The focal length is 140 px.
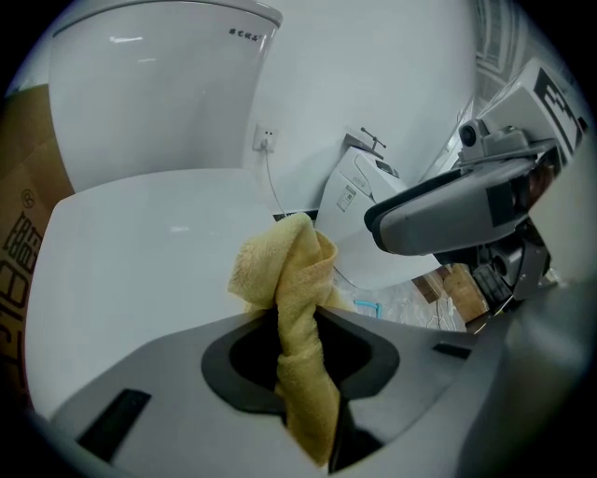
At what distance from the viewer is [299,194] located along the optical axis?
730mm

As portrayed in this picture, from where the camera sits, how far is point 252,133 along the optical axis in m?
0.39

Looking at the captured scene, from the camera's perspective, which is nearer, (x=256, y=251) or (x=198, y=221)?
(x=256, y=251)

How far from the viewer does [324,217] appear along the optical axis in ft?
2.44

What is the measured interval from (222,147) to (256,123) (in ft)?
0.85

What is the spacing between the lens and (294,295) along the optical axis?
8.4 centimetres

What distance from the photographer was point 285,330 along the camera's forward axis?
7.8 centimetres

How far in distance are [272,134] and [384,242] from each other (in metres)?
0.53

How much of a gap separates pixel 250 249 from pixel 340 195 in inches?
24.13

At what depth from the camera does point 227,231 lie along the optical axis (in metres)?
0.15

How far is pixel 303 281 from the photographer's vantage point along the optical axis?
0.290 ft

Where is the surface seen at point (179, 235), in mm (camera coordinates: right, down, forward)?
(-126, -3, 124)

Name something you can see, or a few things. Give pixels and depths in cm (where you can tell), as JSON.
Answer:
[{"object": "tank", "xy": [159, 85]}, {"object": "lid", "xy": [141, 262]}, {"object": "cloth", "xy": [289, 271], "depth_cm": 9.0}]

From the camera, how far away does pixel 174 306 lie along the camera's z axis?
0.294 ft

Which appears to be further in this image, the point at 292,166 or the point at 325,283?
the point at 292,166

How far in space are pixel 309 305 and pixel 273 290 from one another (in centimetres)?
2.5

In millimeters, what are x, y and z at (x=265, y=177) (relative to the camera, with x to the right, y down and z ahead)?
(-135, -250, 548)

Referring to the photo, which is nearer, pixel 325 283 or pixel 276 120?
pixel 325 283
